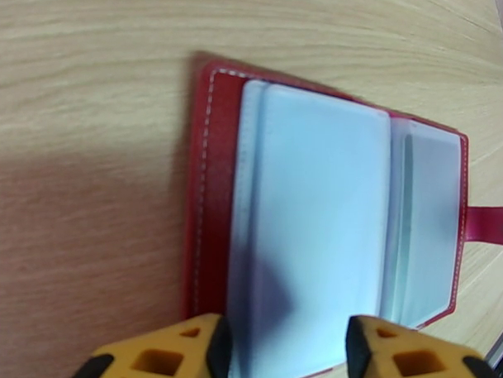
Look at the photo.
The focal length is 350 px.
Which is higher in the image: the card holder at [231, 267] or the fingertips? the card holder at [231, 267]
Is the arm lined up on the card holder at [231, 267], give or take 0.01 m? no
